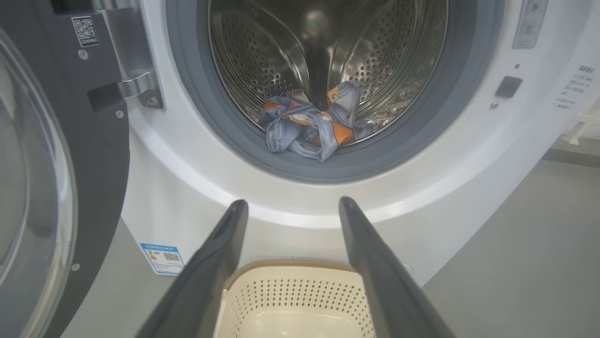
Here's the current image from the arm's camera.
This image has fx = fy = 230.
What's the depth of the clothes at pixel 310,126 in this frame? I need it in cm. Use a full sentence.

The clothes at pixel 310,126 sits 34.6cm from the camera.

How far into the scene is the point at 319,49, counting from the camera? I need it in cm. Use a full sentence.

In camera coordinates, the point at 319,49 has a depth of 52.9cm.

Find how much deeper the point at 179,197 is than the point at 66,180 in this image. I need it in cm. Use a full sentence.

The depth of the point at 179,197 exceeds that of the point at 66,180 by 16.5cm.

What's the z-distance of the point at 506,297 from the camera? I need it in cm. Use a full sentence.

From where the picture was taken, the point at 506,297 is about 52.3cm away.

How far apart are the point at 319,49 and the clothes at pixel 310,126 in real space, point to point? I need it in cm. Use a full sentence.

As the crow flies, the point at 319,49 to the clothes at pixel 310,126 is 27.6cm.

